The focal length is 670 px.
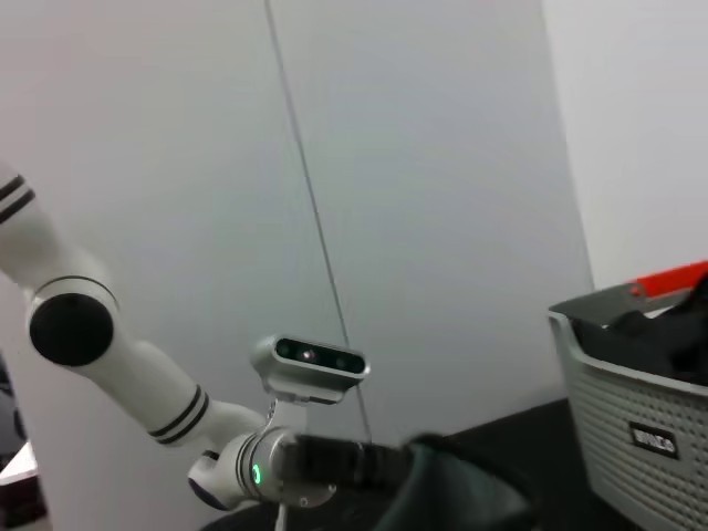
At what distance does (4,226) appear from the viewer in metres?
0.493

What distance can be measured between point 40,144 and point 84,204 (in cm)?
8.2

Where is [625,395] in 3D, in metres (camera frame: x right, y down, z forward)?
(0.217, 0.105, 0.554)

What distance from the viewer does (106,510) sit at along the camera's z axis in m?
0.808

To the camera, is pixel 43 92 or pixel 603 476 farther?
pixel 43 92

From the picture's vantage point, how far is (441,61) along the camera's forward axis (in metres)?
0.948

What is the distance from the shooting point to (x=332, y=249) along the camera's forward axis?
2.941ft

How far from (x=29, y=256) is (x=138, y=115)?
0.350m

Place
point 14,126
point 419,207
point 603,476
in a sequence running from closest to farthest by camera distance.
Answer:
point 603,476, point 14,126, point 419,207

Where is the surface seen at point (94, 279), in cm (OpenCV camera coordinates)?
(-20.8, 0.9, 52.8)

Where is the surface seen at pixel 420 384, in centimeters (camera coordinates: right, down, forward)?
(8.4, 16.4, 94.1)

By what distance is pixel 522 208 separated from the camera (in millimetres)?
993

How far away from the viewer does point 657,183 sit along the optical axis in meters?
0.887

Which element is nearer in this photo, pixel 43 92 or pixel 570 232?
pixel 43 92

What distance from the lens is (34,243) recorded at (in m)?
0.508

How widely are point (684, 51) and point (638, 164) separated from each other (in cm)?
15.6

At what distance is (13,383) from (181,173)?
0.311 metres

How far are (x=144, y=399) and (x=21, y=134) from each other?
409 millimetres

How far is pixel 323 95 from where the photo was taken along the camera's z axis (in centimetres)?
89.0

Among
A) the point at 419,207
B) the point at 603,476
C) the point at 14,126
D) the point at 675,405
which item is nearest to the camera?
the point at 675,405

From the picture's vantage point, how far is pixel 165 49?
0.821 metres

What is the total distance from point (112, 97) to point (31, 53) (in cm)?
9.7
